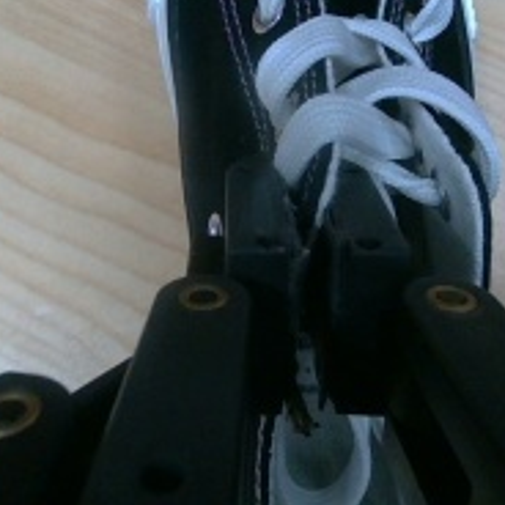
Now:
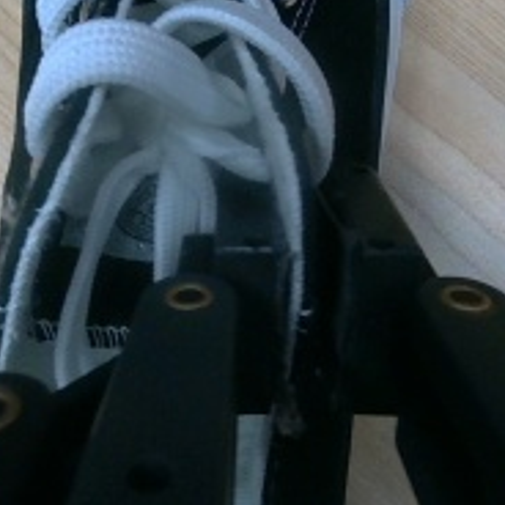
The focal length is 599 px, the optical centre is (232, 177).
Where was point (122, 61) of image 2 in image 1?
moved
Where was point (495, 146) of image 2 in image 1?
[50, 89]
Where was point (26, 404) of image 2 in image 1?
on the gripper
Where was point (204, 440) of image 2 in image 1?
on the gripper
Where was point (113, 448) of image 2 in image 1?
on the gripper
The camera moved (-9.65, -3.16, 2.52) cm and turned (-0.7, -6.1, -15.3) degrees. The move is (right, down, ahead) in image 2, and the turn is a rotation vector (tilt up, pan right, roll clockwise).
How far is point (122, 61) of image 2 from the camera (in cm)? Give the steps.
Match in image 1: it moved, so can't triangulate
Depth by eye ≈ 8.5 cm
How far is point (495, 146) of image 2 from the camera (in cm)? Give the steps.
Match in image 1: (50, 89)
Lens distortion: small
With the camera's turn undone = (50, 89) rotated by (0.7, 6.1, 15.3) degrees = (146, 48)
Disparity in x = 146 − 495 = -349 px
Pixels from centre = 146 − 232 = -86 px
Depth = (focal length × move right − pixels from centre × move ahead) / disparity = (599 × (-9.65) − (-86) × 2.52) / (-349) = (-5780.35 − (-216.72)) / (-349) = -5563.63 / (-349) = 15.9 cm
